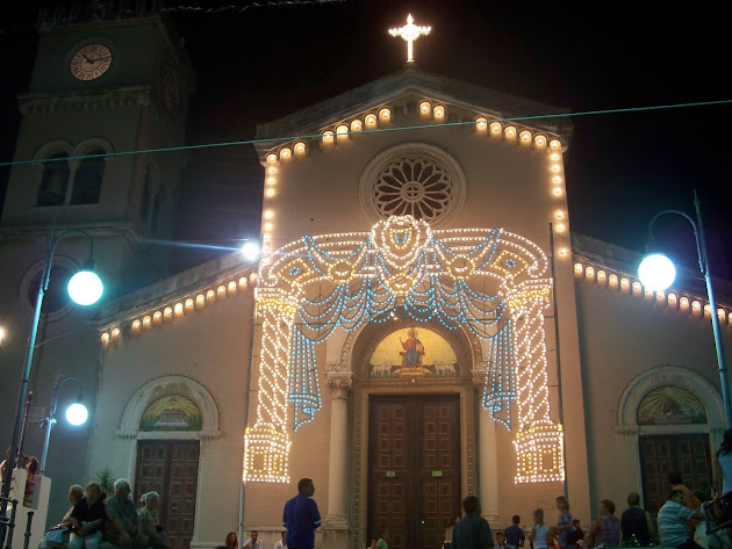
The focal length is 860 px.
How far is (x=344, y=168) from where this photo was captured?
21.6 metres

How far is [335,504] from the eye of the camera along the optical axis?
18662mm

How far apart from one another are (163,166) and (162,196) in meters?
1.09

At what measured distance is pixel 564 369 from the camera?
62.6 feet

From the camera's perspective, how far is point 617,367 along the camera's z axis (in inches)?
757

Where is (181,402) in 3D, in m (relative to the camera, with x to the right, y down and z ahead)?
(-4.38, 3.04, 20.39)

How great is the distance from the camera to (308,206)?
2145 cm

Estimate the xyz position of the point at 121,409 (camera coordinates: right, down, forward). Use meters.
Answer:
(-5.83, 3.21, 20.40)

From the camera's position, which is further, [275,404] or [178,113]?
[178,113]

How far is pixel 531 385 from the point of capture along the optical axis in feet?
62.2

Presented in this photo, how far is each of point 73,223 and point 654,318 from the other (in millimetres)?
15506

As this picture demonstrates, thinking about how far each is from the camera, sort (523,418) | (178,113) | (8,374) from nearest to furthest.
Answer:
(523,418)
(8,374)
(178,113)

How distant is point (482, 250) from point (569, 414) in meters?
4.22

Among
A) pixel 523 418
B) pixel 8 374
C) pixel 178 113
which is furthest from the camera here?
pixel 178 113

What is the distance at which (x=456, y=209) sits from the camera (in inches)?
824

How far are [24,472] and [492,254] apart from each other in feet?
35.4

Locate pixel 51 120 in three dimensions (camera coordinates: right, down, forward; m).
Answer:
(-9.39, -4.62, 25.61)

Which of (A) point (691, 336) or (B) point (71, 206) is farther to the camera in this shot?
(B) point (71, 206)

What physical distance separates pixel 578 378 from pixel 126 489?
421 inches

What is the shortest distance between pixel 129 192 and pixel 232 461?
8.78 meters

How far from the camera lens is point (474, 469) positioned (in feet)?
62.2

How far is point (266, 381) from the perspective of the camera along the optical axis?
19.7m

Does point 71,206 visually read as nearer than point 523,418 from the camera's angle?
No
